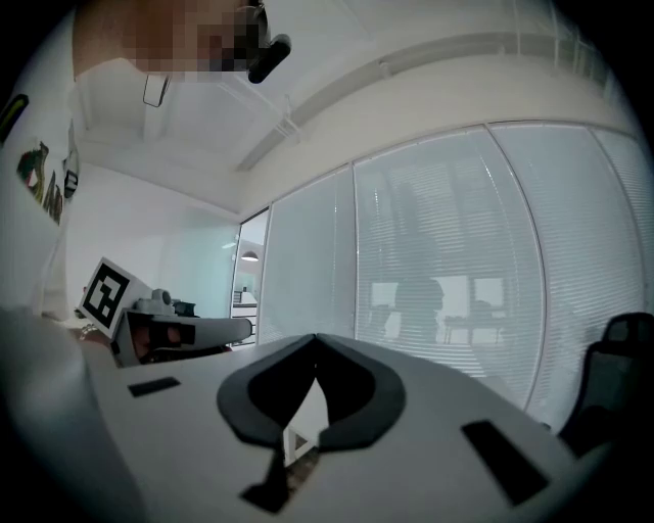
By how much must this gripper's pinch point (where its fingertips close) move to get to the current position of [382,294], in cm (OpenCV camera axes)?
(36.5, 17.3, 83.8)

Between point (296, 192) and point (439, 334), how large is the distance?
1844 mm

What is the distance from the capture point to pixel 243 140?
2057 mm

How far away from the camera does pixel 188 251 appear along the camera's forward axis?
6.276 feet

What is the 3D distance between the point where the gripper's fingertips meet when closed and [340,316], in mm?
1058

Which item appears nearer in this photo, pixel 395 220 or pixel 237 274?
pixel 395 220

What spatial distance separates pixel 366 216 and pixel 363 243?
0.22 meters

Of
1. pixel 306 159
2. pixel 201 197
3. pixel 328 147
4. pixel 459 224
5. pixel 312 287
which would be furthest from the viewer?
pixel 201 197

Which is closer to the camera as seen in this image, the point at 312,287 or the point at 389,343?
the point at 389,343

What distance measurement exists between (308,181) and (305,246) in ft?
2.47

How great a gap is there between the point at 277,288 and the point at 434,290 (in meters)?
1.40

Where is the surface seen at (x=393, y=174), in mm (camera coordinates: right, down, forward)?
(511, -652, 1036)

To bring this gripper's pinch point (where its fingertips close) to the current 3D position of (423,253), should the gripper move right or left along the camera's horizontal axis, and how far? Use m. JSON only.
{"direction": "right", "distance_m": 0.589}

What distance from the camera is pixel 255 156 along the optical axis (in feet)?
8.22

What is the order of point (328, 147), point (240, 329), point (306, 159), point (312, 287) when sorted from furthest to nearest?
point (306, 159) → point (328, 147) → point (312, 287) → point (240, 329)

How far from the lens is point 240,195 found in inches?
105.38

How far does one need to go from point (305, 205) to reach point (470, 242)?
4.716 feet

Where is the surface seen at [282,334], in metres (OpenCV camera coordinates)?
(-0.440, 0.747, 1.415)

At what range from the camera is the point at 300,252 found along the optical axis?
4.776 ft

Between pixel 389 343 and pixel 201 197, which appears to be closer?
pixel 389 343

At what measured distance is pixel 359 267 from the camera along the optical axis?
3.550 feet

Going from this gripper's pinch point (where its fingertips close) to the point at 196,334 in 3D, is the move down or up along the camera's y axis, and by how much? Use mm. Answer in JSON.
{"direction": "down", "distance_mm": 21}

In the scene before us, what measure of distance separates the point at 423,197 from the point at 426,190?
2.31 inches

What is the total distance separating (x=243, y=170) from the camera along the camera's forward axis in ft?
9.08

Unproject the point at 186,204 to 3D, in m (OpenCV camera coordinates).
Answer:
(-2.301, -0.898, 1.933)

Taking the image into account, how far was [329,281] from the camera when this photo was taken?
1.21 meters

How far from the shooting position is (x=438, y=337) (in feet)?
2.29
